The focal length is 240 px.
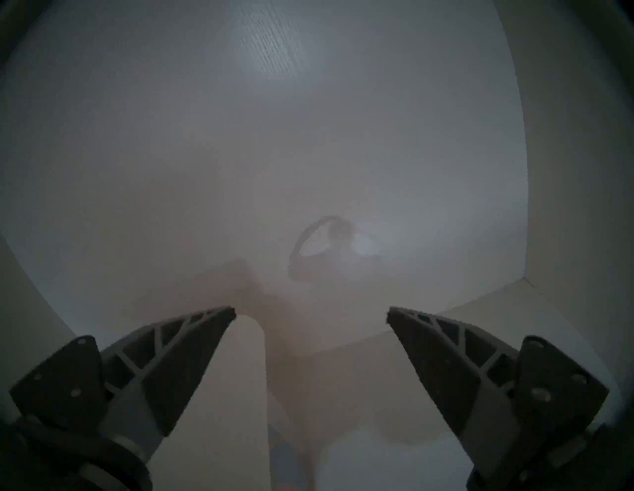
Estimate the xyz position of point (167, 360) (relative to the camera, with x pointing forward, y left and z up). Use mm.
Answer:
(66, 44, -36)

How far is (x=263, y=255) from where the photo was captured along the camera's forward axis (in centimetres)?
37.9

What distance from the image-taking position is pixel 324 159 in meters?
0.316

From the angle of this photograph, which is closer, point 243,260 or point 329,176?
point 329,176

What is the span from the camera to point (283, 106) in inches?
11.17

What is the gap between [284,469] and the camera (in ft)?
0.837

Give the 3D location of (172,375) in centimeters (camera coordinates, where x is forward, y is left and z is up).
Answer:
(6.8, 4.4, -4.1)

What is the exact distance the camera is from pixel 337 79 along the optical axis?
272 mm

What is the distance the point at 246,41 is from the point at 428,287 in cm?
46.3

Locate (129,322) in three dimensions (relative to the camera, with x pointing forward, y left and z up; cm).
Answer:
(43.6, 37.1, -16.2)

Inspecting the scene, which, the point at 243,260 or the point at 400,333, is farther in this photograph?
the point at 243,260

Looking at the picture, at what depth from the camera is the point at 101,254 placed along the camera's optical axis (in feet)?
1.190

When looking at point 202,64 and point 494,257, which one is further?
point 494,257

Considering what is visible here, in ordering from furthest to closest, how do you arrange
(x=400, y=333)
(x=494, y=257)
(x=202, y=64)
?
(x=494, y=257), (x=202, y=64), (x=400, y=333)

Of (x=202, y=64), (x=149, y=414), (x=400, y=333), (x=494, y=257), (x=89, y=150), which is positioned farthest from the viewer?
(x=494, y=257)

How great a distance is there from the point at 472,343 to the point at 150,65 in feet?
1.305

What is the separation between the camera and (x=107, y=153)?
291 mm

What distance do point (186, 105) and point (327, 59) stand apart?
181mm

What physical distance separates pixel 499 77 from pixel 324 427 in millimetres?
584

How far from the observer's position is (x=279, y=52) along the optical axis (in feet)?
0.837

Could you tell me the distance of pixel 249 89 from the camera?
27.3 centimetres

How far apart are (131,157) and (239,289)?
0.259 m

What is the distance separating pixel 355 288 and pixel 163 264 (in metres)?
0.325
